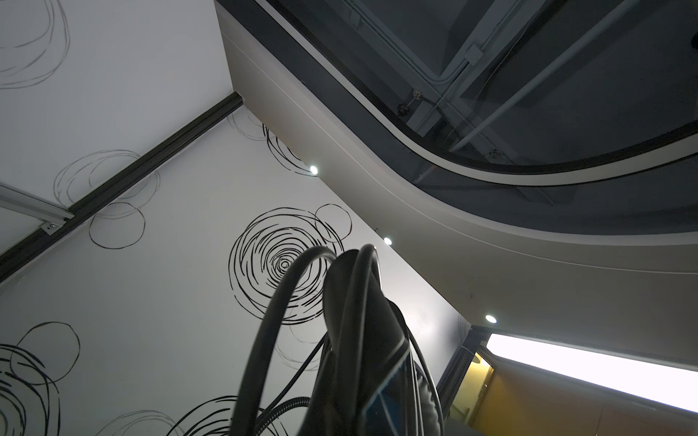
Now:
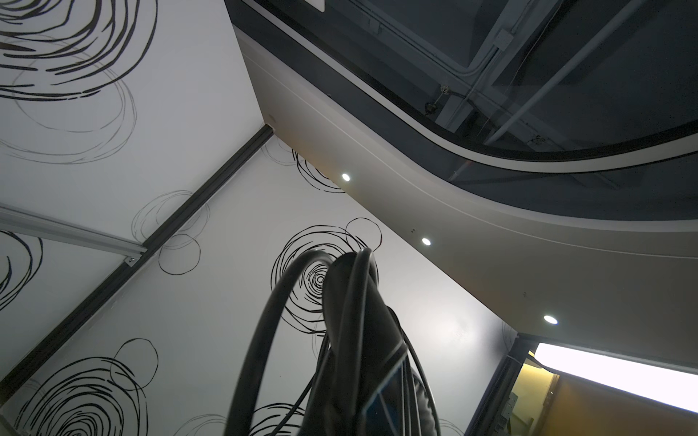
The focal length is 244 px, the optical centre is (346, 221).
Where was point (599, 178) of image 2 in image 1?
[540, 194]
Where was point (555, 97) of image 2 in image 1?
[511, 117]
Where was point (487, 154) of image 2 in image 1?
[451, 161]
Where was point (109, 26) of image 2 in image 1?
out of view
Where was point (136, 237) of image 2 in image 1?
[60, 199]
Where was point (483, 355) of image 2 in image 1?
[439, 346]
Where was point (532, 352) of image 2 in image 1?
[484, 343]
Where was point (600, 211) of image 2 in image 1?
[539, 223]
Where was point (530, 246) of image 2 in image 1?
[480, 251]
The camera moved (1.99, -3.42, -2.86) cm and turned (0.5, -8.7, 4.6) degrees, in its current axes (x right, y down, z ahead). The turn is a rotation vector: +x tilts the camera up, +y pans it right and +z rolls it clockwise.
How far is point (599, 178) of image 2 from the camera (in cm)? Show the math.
In image 1: (540, 194)
Lens distortion: small
Corrected for the turn = (540, 194) rotated by (-0.5, 8.7, -4.6) degrees = (606, 173)
Parallax in x = 606 - 599 = 7 px, too small to triangulate
Depth by eye ~ 171.5 cm
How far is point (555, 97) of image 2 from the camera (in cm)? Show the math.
In image 1: (511, 117)
Lens distortion: small, but non-square pixels can throw off triangulation
Depth by eye ~ 167.5 cm
